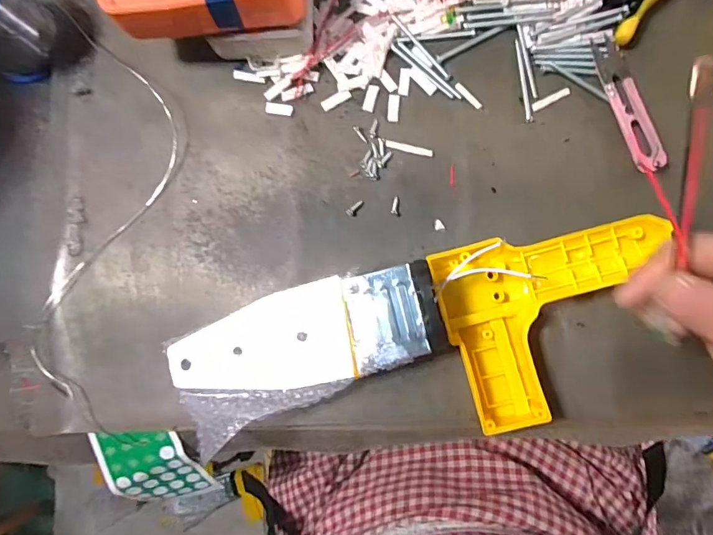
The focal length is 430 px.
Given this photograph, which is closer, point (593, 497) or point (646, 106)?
point (646, 106)

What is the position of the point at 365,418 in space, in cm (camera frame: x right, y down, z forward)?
(0.7, 10.5, 29.9)

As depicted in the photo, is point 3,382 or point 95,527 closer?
point 3,382

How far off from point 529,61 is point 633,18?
0.073 metres

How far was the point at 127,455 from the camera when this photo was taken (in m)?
0.319

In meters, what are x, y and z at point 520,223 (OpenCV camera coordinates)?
(0.118, -0.032, 0.302)

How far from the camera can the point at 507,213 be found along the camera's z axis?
303mm

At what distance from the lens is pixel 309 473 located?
0.419 m

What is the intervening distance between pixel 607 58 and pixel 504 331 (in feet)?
0.690

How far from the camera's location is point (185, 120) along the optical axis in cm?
33.0

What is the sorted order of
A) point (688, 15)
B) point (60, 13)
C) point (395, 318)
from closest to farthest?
point (395, 318) < point (688, 15) < point (60, 13)

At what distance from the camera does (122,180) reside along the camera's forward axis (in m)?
0.332

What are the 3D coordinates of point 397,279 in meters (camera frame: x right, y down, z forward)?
(0.027, 0.008, 0.273)

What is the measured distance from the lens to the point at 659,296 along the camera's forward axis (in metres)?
0.180

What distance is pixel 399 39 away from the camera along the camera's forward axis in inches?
12.47

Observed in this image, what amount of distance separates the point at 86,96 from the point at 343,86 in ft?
0.660

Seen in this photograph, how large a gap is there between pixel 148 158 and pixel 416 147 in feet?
0.669

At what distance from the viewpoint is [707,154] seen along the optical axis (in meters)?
0.296

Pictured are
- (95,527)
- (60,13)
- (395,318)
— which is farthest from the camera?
(95,527)

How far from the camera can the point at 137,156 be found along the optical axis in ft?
1.098

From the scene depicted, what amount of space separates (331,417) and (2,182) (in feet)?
1.011

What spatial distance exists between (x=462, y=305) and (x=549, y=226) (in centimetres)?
8.5

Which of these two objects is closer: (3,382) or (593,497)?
(3,382)
